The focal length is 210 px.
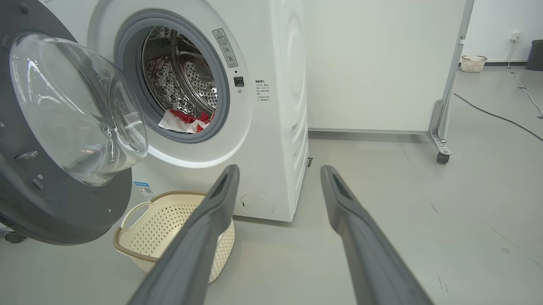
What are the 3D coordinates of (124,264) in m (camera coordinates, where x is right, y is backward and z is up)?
(-0.453, -0.635, -0.297)

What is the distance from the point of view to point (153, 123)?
0.614 m

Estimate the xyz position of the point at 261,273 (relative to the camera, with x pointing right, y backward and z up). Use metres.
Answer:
(-0.029, -0.572, -0.287)

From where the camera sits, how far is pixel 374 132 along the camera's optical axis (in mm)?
1080

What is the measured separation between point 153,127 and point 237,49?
1.165 feet

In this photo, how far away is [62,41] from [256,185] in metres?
0.495

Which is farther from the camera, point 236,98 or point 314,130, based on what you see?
point 314,130

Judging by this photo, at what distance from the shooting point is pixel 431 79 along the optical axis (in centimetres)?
87.6

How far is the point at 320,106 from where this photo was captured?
1054mm

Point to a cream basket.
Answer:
[169,220]

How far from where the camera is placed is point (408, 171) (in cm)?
89.7

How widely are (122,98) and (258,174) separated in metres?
0.358

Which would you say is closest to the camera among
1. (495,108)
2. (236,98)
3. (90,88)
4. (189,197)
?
(90,88)

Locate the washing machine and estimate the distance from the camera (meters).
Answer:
(275, 127), 0.497 meters

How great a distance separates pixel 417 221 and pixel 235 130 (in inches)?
24.99

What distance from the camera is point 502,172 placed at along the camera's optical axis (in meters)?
0.817

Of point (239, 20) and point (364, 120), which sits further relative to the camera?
point (364, 120)

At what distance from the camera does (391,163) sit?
96.1 cm

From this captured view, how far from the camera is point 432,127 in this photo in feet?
3.245
